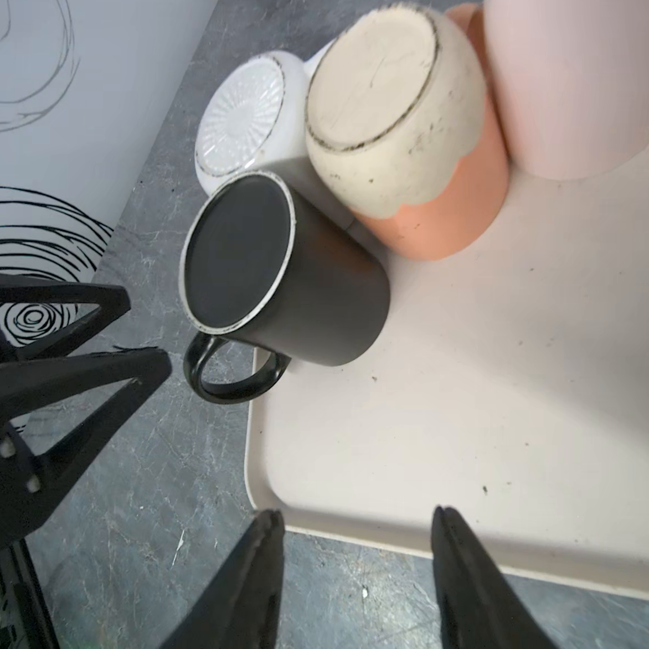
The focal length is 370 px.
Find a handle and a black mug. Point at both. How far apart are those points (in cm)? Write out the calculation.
Handle: at (241, 391), depth ≈ 23.8 cm
Black mug: at (286, 287), depth ≈ 16.2 cm
Difference across the image ≈ 7.1 cm
Depth difference = 23.8 - 16.2 = 7.6 cm
Total distance = √(difference across the image² + depth difference²) = √(7.1² + 7.6²) = 10.4 cm
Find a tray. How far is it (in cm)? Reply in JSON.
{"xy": [629, 380], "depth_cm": 16.7}
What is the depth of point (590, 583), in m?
0.149
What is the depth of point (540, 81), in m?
0.152
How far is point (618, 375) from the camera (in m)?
0.170
